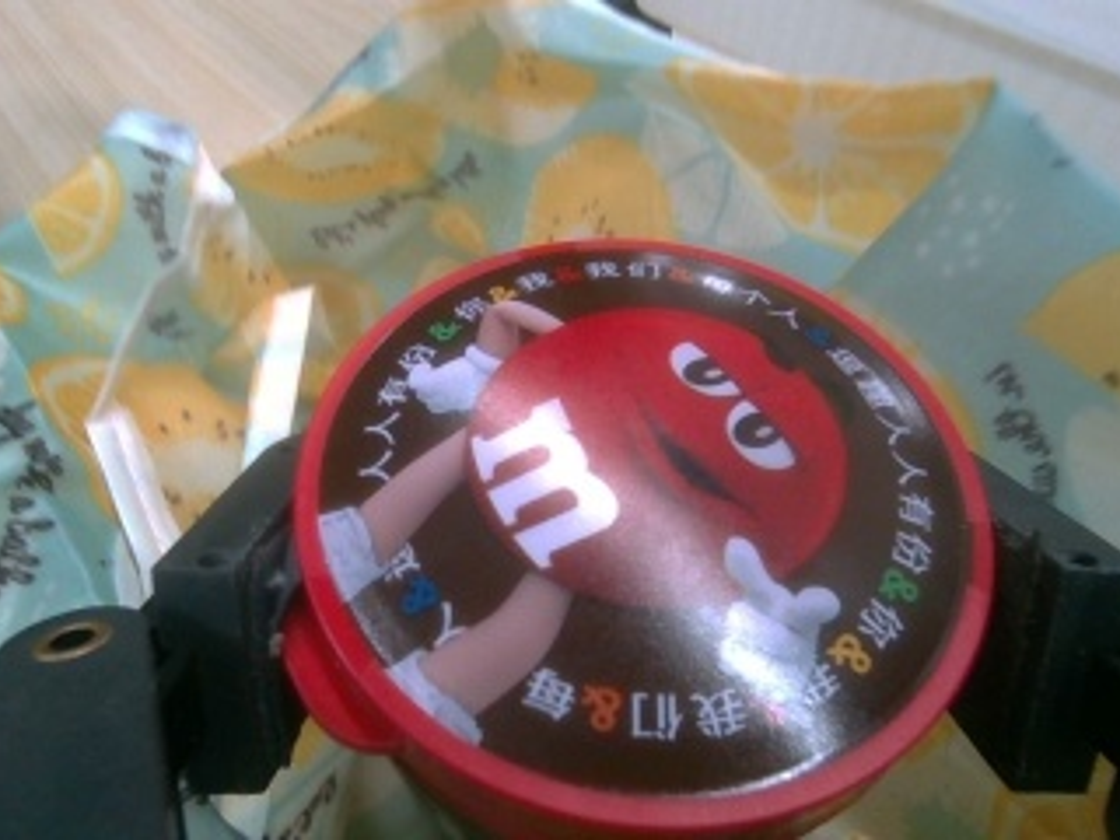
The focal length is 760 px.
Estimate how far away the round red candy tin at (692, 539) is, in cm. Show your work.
Actual size ≈ 6.6 cm
Edge pixels: (299, 539), (988, 539)
Size in pixels = 988 - 299 = 689 px
Depth = focal length · actual size / size in pixels = 760 · 6.6 / 689 = 7.3 cm
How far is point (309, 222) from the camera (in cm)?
17.5
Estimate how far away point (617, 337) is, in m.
0.09
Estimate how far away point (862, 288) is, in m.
0.09
